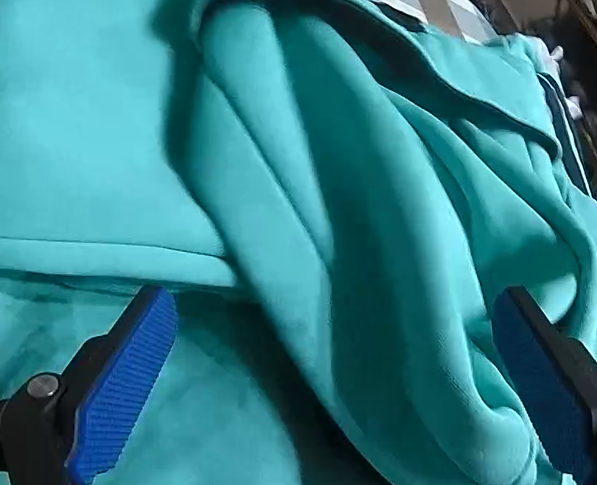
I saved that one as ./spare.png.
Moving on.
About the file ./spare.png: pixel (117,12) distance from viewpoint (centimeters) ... 17
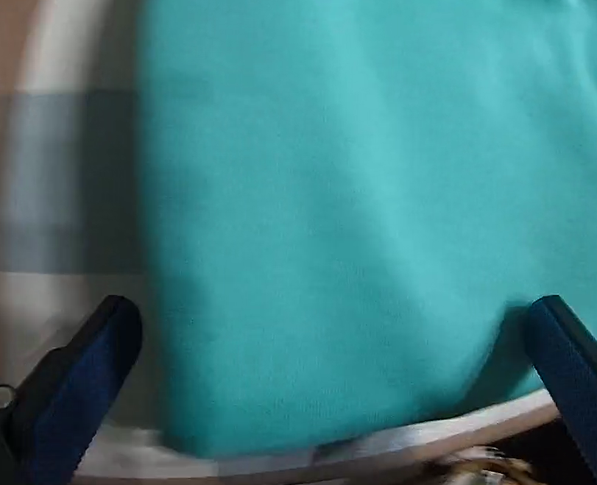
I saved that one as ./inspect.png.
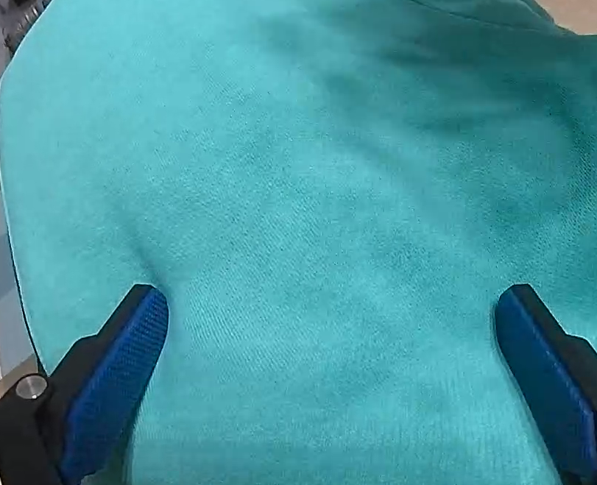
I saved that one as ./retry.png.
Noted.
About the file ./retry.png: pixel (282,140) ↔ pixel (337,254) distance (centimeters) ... 4
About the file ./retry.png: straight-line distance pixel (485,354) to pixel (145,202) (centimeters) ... 11
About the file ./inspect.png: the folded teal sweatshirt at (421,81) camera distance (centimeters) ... 11
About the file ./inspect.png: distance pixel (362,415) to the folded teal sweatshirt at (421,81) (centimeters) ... 9
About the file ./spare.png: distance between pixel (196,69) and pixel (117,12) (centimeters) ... 5
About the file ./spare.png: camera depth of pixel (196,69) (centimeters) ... 18
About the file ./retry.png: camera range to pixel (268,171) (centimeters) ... 14
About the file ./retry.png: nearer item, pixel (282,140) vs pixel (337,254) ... pixel (337,254)
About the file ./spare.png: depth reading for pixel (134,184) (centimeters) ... 15
